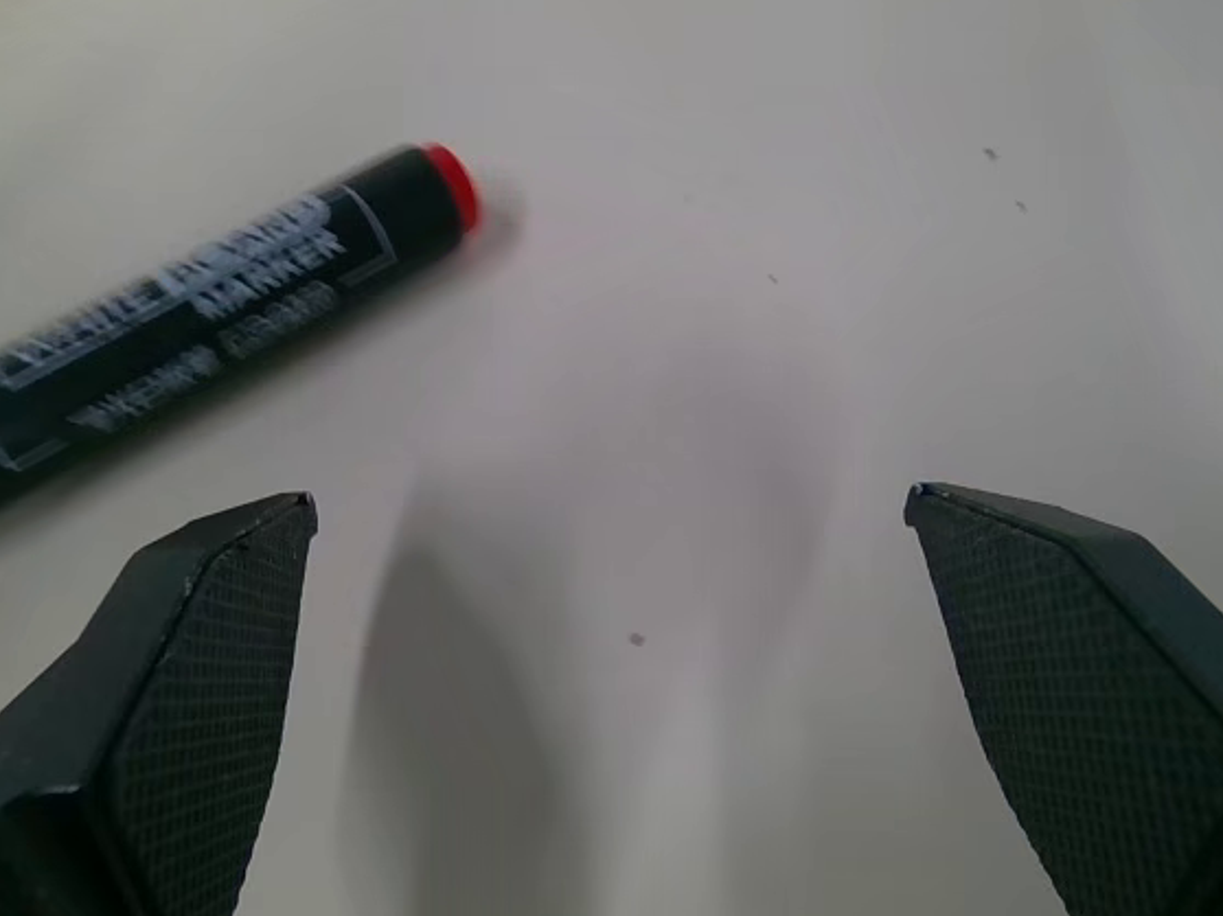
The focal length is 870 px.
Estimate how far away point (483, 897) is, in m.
0.10
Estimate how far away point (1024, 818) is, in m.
0.08
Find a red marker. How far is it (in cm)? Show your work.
Location: (152, 340)
Edges: (109, 295), (171, 411)
Span in pixels = sqrt((171 - 109)^2 + (411 - 295)^2) = 132 px
Physical span: about 1.8 cm
Distance from the camera = focal length * physical span / span in pixels = 870 * 1.8 / 132 = 11.9 cm
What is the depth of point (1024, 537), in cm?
7.8
